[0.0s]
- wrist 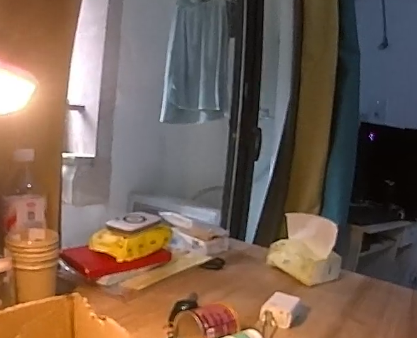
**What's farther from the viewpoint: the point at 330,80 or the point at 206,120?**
point at 206,120

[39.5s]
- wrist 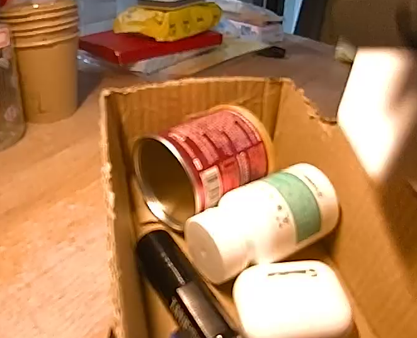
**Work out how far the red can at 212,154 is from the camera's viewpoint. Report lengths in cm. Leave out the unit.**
20

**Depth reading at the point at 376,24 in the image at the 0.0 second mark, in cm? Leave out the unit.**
222

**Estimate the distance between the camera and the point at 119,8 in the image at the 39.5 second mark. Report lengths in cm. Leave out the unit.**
229

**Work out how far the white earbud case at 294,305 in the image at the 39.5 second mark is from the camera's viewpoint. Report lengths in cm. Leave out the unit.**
15

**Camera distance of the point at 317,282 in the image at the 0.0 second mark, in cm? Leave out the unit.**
68

